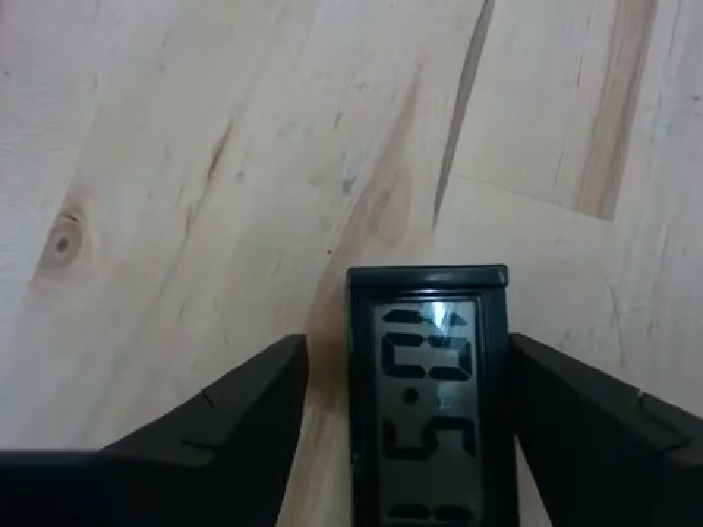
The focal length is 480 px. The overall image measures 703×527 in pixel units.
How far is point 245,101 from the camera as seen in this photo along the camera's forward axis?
118 mm

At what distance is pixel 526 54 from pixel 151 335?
117 mm

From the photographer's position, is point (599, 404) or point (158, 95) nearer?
point (599, 404)

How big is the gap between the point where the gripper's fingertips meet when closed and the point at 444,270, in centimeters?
2.2

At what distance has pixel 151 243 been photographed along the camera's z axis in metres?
0.112

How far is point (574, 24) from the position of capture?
12.4cm

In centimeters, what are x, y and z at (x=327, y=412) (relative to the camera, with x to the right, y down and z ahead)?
(-0.5, 3.4, 10.8)

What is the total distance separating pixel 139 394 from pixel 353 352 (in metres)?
0.050

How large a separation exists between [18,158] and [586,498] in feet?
0.451

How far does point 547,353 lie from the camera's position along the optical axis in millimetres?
91

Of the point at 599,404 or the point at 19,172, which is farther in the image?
the point at 19,172

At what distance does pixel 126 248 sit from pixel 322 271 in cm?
4.6

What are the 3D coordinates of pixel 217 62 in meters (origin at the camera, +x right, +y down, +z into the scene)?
(-0.033, -0.050, 0.119)

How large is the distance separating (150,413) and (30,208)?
5.6 centimetres

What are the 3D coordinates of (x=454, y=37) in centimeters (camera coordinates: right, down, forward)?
(2.7, -5.9, 12.3)

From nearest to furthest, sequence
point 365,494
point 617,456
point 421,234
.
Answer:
point 617,456, point 365,494, point 421,234

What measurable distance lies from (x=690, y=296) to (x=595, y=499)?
2.80 inches

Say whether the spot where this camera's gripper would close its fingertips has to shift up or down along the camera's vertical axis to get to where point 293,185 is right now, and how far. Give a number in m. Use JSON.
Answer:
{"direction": "up", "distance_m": 0.039}

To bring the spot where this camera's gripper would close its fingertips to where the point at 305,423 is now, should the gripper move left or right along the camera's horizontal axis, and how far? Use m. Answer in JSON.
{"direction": "left", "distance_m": 0.024}

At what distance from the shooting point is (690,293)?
4.53 inches

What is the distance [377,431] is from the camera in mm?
95

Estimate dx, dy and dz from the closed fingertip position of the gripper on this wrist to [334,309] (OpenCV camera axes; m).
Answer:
(-0.017, -0.009, 0.002)

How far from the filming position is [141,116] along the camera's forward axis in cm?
11.6

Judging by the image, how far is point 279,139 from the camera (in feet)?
0.383

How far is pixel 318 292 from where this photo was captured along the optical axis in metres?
0.112

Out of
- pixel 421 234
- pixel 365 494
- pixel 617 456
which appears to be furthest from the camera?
pixel 421 234
